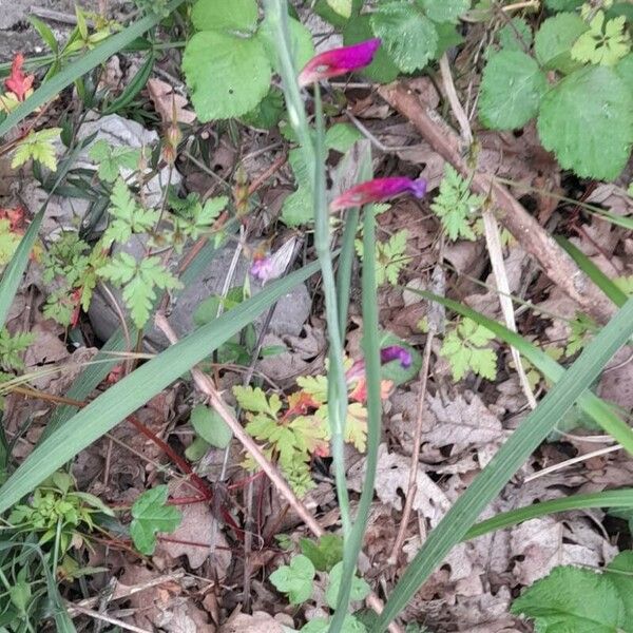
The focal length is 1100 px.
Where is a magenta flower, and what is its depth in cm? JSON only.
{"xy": [378, 191], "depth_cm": 47.2}
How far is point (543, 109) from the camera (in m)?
0.68
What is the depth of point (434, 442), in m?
0.74
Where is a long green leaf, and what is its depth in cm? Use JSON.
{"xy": [371, 401], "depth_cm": 47.5}
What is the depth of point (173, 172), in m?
0.80
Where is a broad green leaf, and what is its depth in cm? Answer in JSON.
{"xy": [574, 603], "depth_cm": 61.8}
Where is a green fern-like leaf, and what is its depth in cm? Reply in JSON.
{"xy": [138, 283], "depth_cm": 62.7}
